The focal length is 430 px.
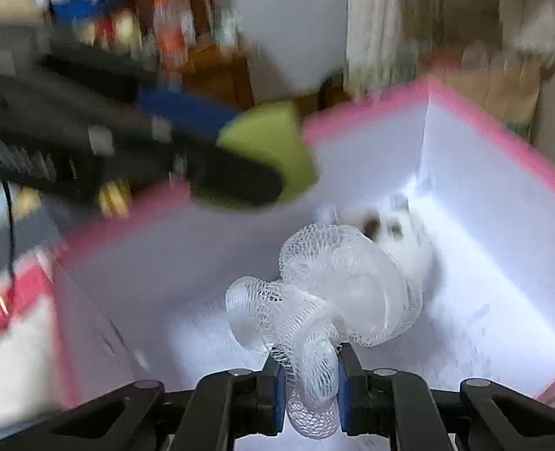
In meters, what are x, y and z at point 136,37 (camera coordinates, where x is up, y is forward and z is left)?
(0.472, 0.947, 0.358)

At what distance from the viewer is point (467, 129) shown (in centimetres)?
26.1

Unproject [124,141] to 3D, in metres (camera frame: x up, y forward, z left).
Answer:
(0.022, 0.106, 0.041)

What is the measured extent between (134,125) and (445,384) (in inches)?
9.16

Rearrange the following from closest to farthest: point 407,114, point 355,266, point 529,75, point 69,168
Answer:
1. point 69,168
2. point 355,266
3. point 407,114
4. point 529,75

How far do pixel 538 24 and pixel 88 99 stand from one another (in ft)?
3.47

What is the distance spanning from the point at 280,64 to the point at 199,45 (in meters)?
0.48

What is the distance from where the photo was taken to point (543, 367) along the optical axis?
230 millimetres

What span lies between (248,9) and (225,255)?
114.3cm

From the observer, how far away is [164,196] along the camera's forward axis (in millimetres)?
241

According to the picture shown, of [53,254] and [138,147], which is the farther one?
[53,254]

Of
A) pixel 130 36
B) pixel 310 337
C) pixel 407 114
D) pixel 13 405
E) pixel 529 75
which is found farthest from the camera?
pixel 130 36

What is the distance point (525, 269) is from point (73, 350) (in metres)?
0.28

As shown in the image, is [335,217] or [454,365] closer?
[454,365]

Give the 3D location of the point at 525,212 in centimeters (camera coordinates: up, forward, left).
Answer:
(1.1, 23.7, -15.7)

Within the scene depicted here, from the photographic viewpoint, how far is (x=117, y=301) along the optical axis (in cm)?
27.0

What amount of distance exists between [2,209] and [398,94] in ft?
2.77

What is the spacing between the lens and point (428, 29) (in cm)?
118.3

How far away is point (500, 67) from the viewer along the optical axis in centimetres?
83.2

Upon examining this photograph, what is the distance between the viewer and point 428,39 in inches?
46.89

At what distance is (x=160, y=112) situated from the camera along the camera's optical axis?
172 millimetres

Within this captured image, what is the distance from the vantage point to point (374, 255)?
17.0 cm

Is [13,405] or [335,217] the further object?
[13,405]
